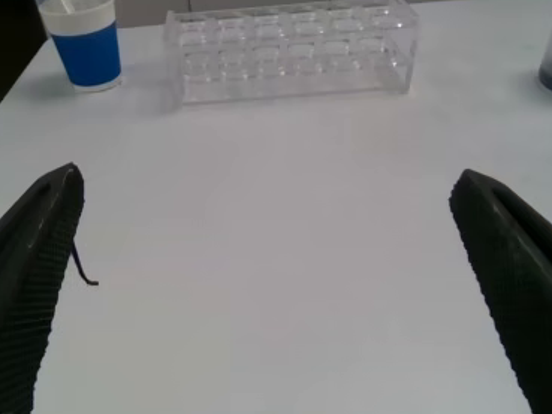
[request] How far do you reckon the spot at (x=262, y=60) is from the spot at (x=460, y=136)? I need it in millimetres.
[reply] Roughly 193 millimetres.
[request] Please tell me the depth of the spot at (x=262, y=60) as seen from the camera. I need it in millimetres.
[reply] Roughly 471 millimetres.
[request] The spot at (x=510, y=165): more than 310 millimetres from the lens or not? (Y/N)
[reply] Y.
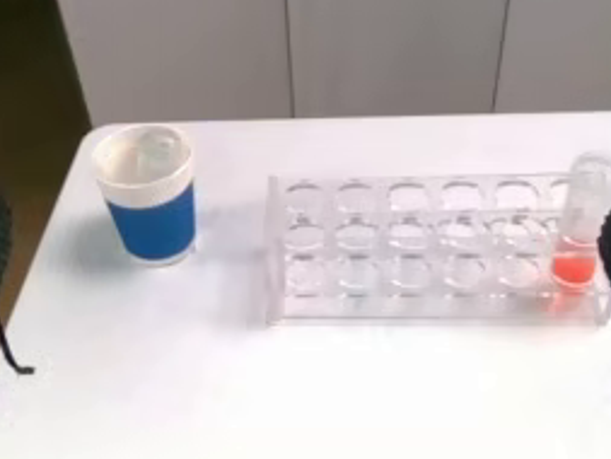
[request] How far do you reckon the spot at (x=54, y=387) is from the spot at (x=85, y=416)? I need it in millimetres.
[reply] Roughly 36 millimetres.
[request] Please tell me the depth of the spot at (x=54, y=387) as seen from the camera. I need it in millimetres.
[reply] Roughly 535 millimetres.
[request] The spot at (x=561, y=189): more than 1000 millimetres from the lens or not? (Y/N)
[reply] N.
